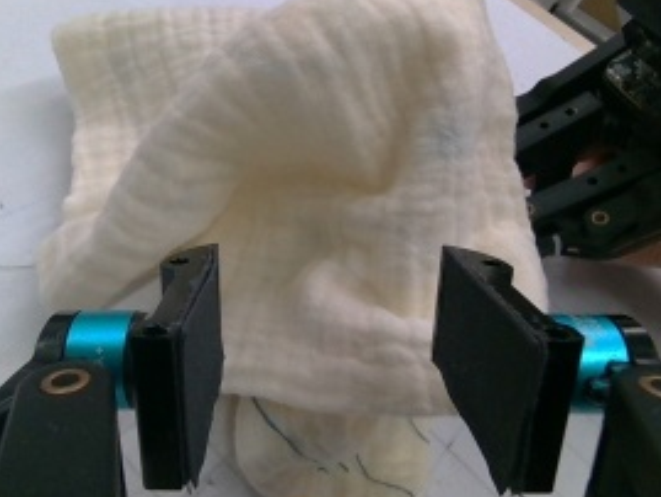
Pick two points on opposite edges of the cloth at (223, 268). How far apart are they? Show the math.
True size ≈ 12.7 cm
Edges: (46, 299), (526, 217)
Size in pixels = sqrt((526 - 46)^2 + (299 - 217)^2) = 487 px
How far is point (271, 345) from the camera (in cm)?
12.7
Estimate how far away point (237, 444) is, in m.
0.151
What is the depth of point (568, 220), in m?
0.196
